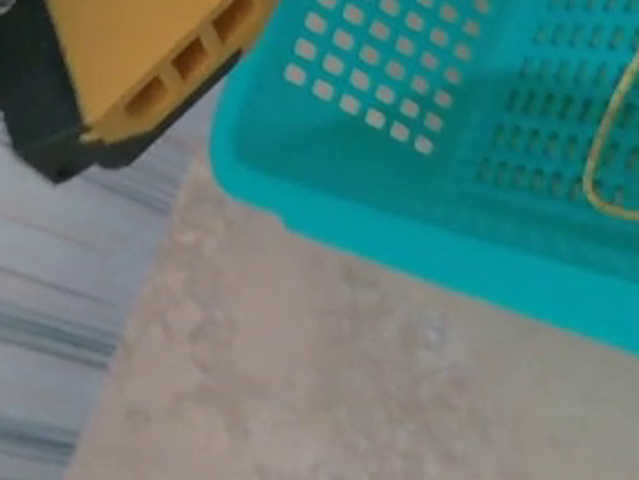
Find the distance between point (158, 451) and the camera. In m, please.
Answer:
0.475 m
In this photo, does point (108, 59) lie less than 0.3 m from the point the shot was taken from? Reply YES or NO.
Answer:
YES
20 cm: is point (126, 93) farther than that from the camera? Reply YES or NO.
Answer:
NO
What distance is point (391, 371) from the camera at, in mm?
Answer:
385 mm
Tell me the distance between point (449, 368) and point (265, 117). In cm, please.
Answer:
12.6 cm
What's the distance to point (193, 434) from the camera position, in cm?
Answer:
46.1 cm
